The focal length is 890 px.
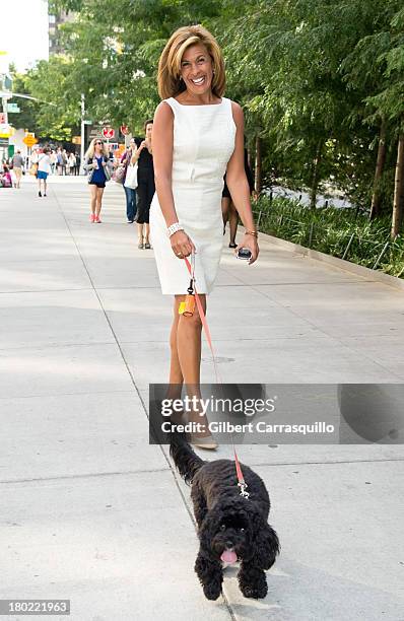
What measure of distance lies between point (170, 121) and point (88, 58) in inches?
828

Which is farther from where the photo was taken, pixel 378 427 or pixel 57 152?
pixel 57 152

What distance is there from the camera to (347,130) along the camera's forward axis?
1434 cm

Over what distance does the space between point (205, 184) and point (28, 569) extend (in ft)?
6.86

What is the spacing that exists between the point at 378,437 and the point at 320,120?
9.39 metres

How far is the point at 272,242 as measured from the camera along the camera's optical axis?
609 inches

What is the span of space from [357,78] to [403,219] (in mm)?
3340

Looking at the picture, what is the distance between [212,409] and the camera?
17.8ft

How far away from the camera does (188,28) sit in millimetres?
4414

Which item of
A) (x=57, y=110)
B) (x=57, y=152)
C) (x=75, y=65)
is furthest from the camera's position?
(x=57, y=152)

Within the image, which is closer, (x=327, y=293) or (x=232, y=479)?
(x=232, y=479)

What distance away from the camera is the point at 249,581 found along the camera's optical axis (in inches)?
121

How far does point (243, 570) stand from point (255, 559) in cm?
11

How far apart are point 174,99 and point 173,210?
573mm

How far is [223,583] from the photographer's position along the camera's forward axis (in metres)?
3.29

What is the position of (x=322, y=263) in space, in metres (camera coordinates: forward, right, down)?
(12.41, 1.68, -0.66)

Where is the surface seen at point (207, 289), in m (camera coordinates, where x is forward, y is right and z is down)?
(4.62, 0.03, -0.11)

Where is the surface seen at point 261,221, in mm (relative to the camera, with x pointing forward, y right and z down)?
(17516, 1168, -1747)

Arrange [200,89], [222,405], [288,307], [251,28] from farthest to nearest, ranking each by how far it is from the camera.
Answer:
[251,28]
[288,307]
[222,405]
[200,89]

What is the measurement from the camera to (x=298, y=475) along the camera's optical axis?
4348mm

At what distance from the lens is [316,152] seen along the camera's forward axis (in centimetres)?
1702

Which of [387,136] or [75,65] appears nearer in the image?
[387,136]

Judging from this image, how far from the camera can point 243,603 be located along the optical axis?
314 cm
